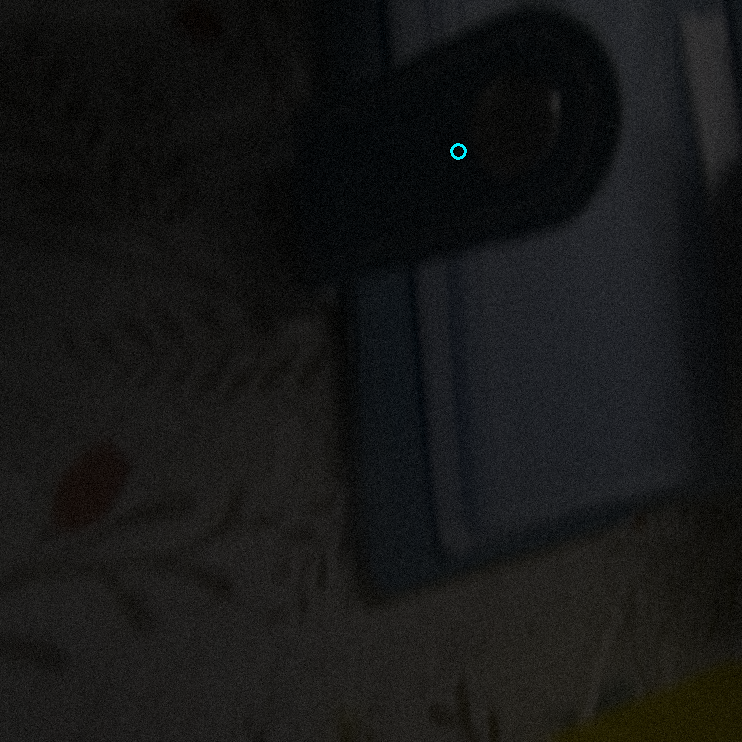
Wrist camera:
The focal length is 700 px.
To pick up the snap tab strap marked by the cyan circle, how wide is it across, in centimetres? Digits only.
2.1
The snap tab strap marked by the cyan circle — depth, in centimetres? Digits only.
7.4
